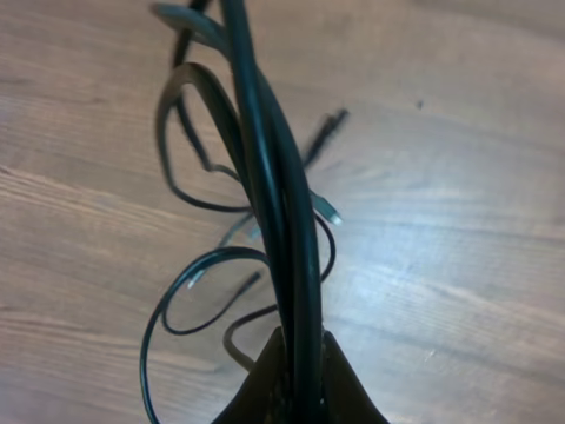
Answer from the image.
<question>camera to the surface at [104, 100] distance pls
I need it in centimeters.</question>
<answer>53 cm</answer>
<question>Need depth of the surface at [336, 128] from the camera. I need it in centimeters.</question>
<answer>50 cm</answer>
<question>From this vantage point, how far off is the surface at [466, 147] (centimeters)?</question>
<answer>49 cm</answer>
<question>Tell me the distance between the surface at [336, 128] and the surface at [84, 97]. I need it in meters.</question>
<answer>0.34 m</answer>
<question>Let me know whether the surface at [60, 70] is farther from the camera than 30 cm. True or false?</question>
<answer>true</answer>
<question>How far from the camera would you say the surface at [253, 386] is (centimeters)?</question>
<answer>6 cm</answer>
